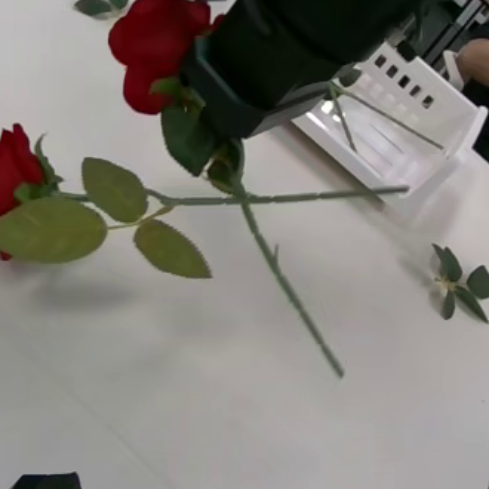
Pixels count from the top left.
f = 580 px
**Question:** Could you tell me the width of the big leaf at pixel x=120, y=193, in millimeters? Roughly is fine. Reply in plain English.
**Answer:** Width-wise, the big leaf at pixel x=120, y=193 comes in at 36 mm.

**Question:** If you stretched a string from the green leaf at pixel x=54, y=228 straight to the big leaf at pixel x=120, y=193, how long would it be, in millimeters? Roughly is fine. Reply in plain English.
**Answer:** Measured in 3D, the distance from the green leaf at pixel x=54, y=228 to the big leaf at pixel x=120, y=193 is 56 mm.

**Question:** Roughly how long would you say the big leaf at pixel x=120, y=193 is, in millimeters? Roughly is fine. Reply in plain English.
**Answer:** Based on the photo, the length of the big leaf at pixel x=120, y=193 is estimated at 57 mm.

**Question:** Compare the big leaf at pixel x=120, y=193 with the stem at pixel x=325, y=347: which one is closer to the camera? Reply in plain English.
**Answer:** Depth-wise, of the big leaf at pixel x=120, y=193 and the stem at pixel x=325, y=347, the nearer is the big leaf.

